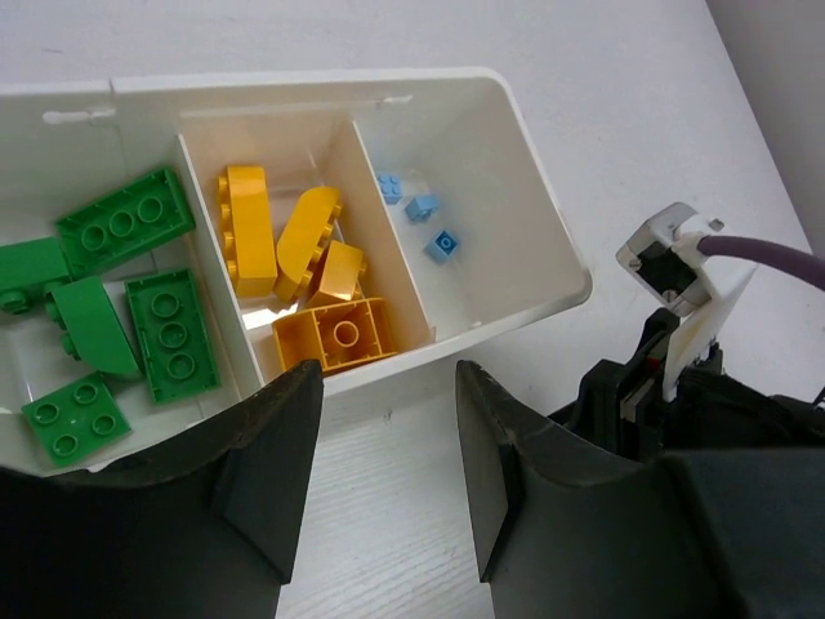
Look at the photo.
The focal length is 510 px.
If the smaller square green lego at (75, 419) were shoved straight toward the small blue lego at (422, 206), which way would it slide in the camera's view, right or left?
right
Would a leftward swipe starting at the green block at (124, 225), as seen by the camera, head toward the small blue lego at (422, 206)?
no
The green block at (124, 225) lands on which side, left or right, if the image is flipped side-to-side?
right
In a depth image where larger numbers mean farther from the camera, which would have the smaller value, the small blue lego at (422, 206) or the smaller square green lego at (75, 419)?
the smaller square green lego
